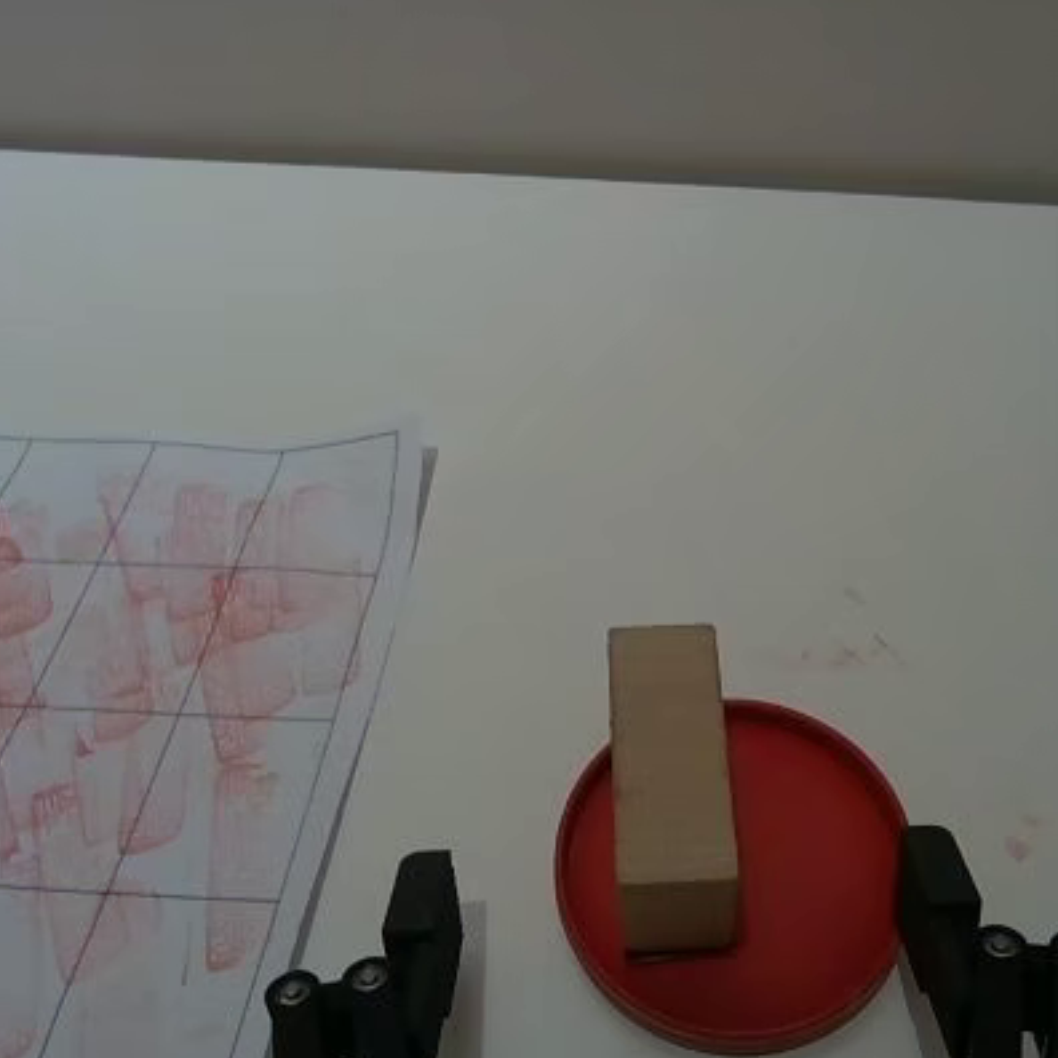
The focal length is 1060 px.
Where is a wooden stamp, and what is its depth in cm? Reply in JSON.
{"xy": [674, 792], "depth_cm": 17.2}
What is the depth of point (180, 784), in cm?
21.4
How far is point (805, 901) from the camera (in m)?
0.192
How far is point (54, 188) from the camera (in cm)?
32.4
